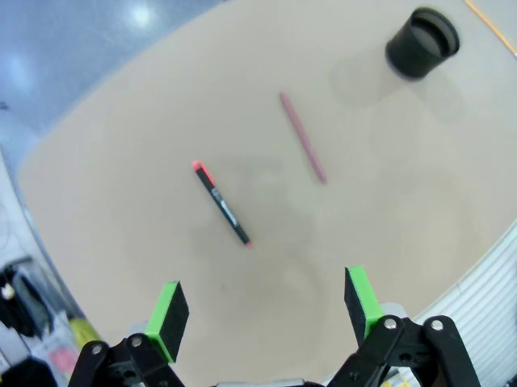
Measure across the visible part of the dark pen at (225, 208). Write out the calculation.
True size: about 13.7 cm
Edges: (194, 161), (249, 244)
Apparent size = sqrt((249 - 194)^2 + (244 - 161)^2) = 100 px
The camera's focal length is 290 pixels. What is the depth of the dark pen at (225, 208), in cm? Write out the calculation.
Distance = focal length * true size / apparent size = 290 * 13.7 / 100 = 39.7 cm
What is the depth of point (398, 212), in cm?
39.8
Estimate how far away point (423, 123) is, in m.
0.395
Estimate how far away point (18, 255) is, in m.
1.371
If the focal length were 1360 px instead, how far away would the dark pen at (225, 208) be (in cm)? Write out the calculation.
Distance = focal length * true size / apparent size = 1360 * 13.7 / 100 = 186.3 cm
